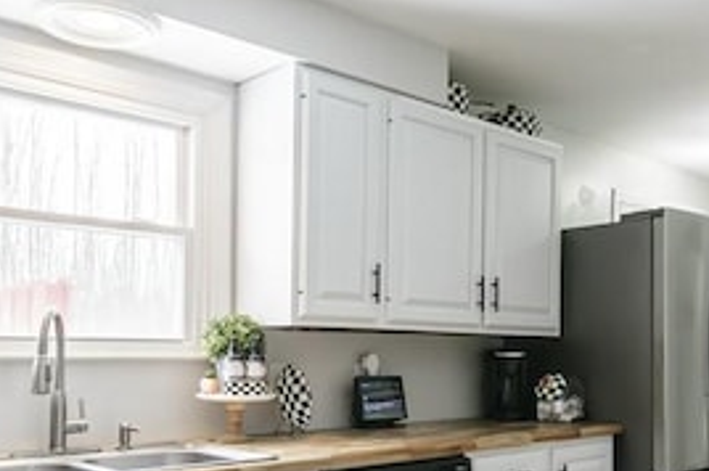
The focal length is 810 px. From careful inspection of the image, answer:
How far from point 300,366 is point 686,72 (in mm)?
2126

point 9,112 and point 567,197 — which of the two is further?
point 567,197

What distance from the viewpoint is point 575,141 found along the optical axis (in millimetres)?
4591

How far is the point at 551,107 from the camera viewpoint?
4174mm

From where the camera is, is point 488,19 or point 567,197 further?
point 567,197

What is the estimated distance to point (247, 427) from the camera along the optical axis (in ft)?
9.76

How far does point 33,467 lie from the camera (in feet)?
7.44

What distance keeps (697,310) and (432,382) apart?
1223 millimetres

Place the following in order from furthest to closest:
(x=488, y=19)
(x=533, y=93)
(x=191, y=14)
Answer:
1. (x=533, y=93)
2. (x=488, y=19)
3. (x=191, y=14)

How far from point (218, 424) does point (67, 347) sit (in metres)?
0.61

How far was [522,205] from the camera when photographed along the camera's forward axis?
3615 mm

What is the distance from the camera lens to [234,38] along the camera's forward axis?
8.99 feet

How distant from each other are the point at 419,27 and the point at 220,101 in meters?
0.81

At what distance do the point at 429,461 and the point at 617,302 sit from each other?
139cm

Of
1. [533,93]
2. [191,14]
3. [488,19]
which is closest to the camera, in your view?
[191,14]

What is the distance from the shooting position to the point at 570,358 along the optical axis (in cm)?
374

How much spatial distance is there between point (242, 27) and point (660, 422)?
7.50 ft

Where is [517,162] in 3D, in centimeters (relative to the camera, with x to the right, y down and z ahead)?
(73, -31, 362)

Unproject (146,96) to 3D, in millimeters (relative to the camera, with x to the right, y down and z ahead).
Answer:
(-705, -459, 2904)

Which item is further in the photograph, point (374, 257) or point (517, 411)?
point (517, 411)

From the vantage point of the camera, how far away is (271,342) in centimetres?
311

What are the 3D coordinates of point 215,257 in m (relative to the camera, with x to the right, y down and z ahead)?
(-0.50, 0.10, 3.01)

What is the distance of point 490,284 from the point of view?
135 inches
